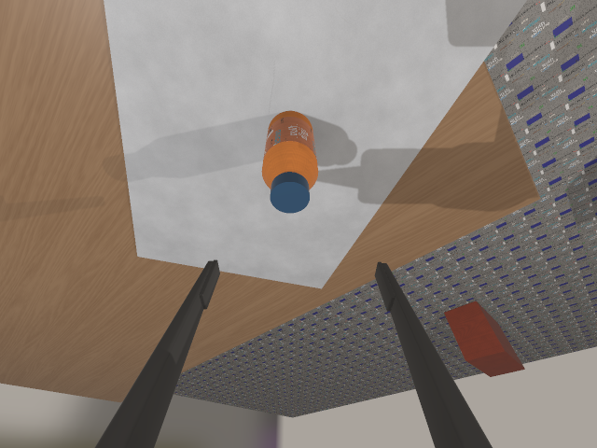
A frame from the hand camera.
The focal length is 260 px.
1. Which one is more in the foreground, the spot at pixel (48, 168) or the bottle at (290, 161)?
bottle at (290, 161)
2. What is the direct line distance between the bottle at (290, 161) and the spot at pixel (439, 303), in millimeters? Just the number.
2493
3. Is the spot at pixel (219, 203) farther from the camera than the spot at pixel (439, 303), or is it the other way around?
spot at pixel (439, 303)
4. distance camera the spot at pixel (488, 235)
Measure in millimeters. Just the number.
1664
